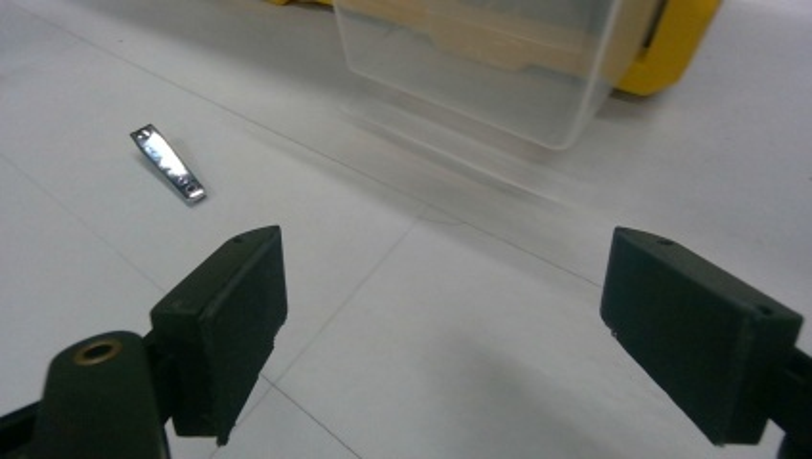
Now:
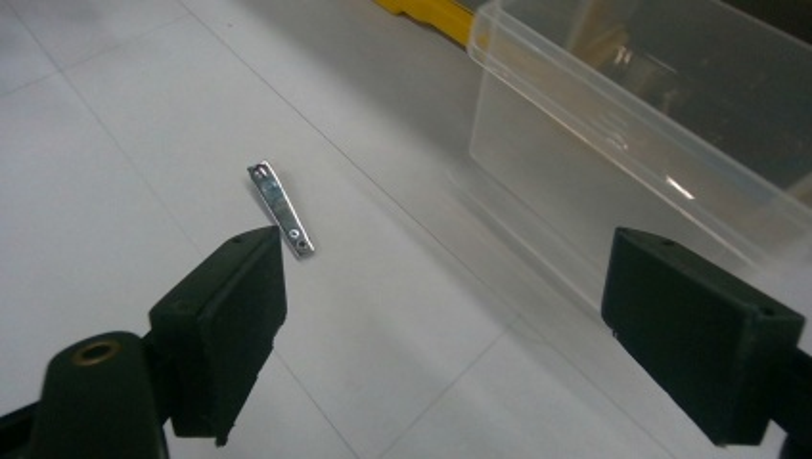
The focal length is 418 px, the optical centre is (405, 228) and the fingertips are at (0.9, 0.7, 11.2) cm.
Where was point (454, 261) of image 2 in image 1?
[357, 174]
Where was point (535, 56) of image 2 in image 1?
out of view
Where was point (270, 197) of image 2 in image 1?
[156, 155]
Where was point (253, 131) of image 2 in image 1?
[143, 113]
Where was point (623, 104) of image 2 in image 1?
out of view
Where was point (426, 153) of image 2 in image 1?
[318, 97]
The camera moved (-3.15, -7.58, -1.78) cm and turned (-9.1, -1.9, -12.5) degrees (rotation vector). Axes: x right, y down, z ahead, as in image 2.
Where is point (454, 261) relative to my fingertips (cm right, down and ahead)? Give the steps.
Match in image 1: (357, 174)
Lens distortion: small
Corrected for the turn = (357, 174) rotated by (9.1, 1.9, 12.5) degrees = (390, 97)
Disparity in y = 97 − 261 = -164 px
Pixels from centre = 97 − 228 = -131 px
Depth = (focal length × move down − pixels from centre × move ahead) / disparity = (418 × (-7.58) − (-131) × (-1.78)) / (-164) = (-3168.44 − 233.18) / (-164) = -3401.62 / (-164) = 20.7 cm
Right of the camera = (x − centre x) × depth / focal length = (454 − 405) × 20.7 / 418 = 2.4 cm
Down from the camera = (y − centre y) × depth / focal length = (261 − 228) × 20.7 / 418 = 1.6 cm
From the fingertips = (right, down, depth) − fingertips = (2.4, 1.6, 20.7) − (0.9, 0.7, 11.2) = (1.5, 0.9, 9.5) cm
Between the fingers? no
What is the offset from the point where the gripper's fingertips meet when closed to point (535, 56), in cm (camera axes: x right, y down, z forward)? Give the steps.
Match in image 1: out of view, so can't triangulate
Depth ≈ 13.1 cm
Right of the camera = (x − centre x) × depth / focal length = (535 − 405) × 13.1 / 418 = 4.1 cm
Down from the camera = (y − centre y) × depth / focal length = (56 − 228) × 13.1 / 418 = -5.4 cm
From the fingertips = (right, down, depth) − fingertips = (4.1, -5.4, 13.1) − (0.9, 0.7, 11.2) = (3.2, -6.1, 1.9) cm
Between the fingers? no
